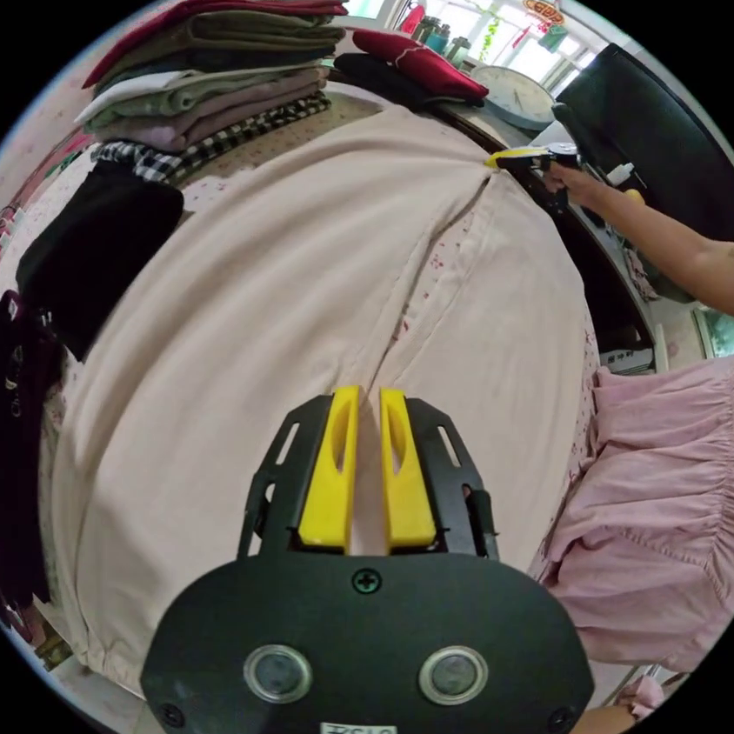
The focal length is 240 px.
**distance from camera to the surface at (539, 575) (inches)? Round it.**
Roughly 9 in.

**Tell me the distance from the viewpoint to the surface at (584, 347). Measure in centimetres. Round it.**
The surface at (584, 347) sits about 33 cm away.

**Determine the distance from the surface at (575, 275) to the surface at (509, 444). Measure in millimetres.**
Just about 424 mm.

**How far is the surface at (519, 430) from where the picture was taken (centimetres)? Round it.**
It's about 24 cm away.

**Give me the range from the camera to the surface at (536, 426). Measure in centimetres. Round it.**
I'd estimate 25 cm.

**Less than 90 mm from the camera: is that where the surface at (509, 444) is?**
no

